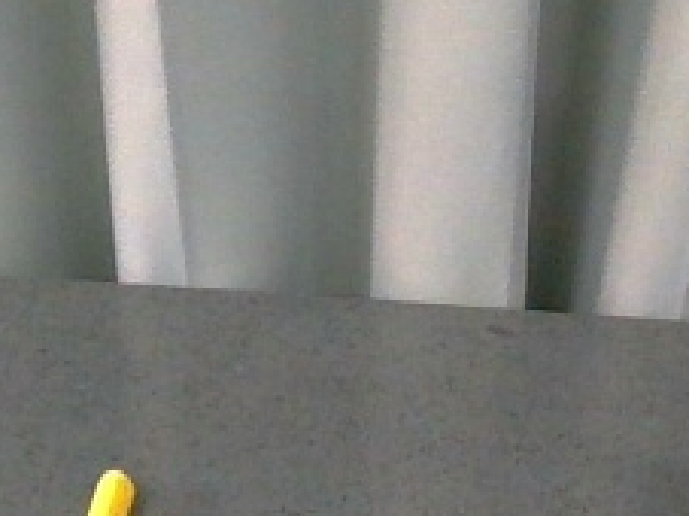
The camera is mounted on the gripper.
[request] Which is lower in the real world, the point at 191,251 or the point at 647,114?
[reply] The point at 191,251.
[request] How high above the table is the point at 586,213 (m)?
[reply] Approximately 0.054 metres.
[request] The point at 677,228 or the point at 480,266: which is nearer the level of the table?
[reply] The point at 480,266.
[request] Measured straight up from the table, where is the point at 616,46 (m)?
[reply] Approximately 0.149 metres.
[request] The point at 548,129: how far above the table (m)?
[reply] Approximately 0.103 metres.
